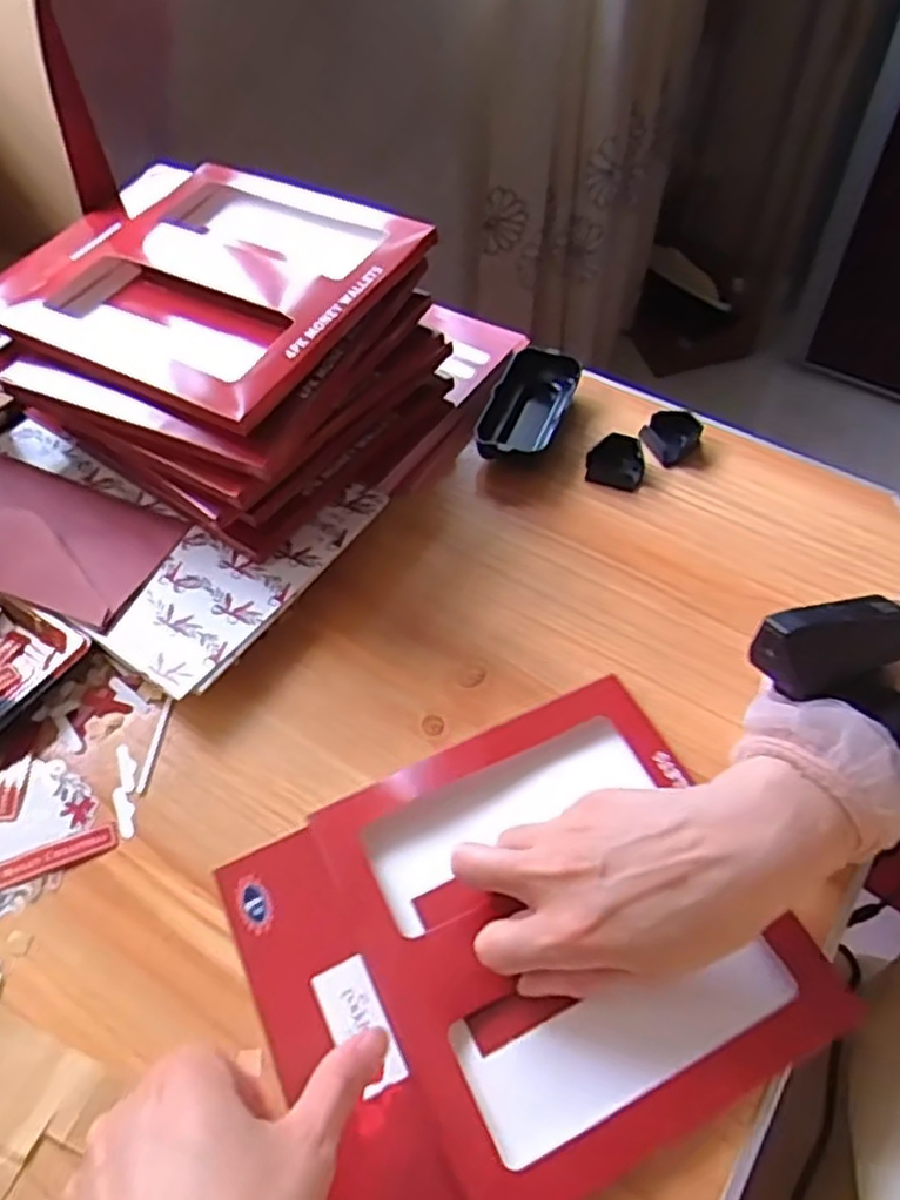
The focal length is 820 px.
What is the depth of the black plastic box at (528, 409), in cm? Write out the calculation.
Edge pixels: (551, 350), (497, 458)
Real size ≈ 8.6 cm
Apparent size = √((551 - 497)² + (458 - 350)²) = 121 px
Distance = focal length × real size / apparent size = 820 × 8.6 / 121 = 58.3 cm
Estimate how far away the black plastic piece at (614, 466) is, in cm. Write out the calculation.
Edge pixels: (585, 462), (645, 463)
Real size ≈ 4.1 cm
Apparent size = √((645 - 585)² + (463 - 462)²) = 60 px
Distance = focal length × real size / apparent size = 820 × 4.1 / 60 = 56.0 cm
